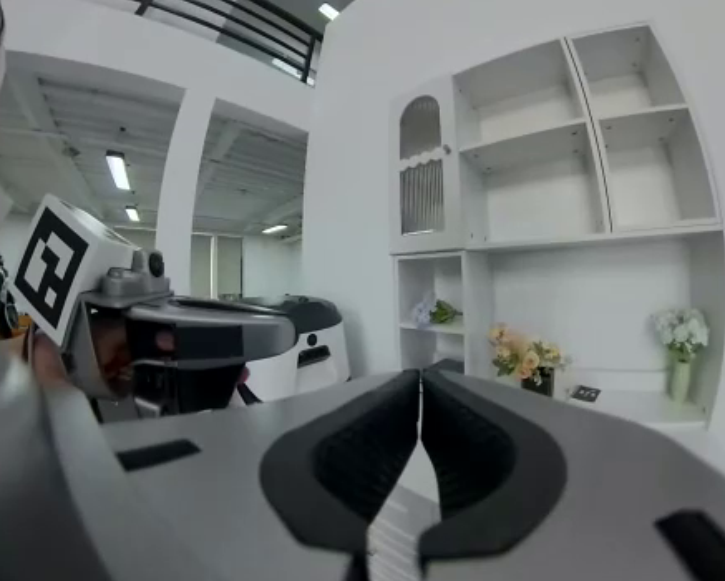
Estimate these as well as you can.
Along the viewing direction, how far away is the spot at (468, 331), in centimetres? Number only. 72.2
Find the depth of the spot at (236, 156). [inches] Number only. 103.1
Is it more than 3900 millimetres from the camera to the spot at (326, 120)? no
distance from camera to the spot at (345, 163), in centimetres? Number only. 150.7
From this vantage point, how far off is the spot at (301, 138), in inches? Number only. 79.4
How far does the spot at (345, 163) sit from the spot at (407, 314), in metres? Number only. 1.107
